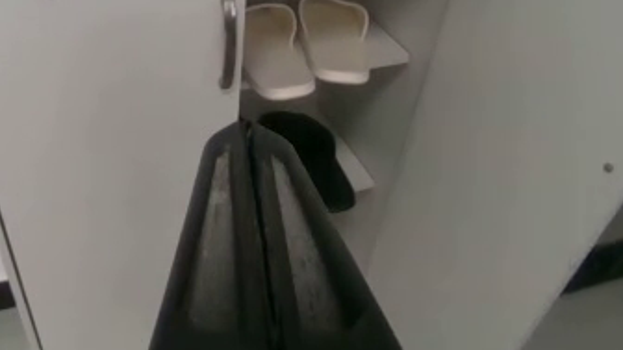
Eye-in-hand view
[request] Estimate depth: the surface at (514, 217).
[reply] 71.9 centimetres.
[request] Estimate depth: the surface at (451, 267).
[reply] 83.4 centimetres.
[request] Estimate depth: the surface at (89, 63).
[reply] 50.4 centimetres.
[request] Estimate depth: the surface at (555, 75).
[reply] 62.6 centimetres.
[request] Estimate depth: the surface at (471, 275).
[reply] 80.2 centimetres.
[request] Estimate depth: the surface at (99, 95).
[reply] 52.8 centimetres.
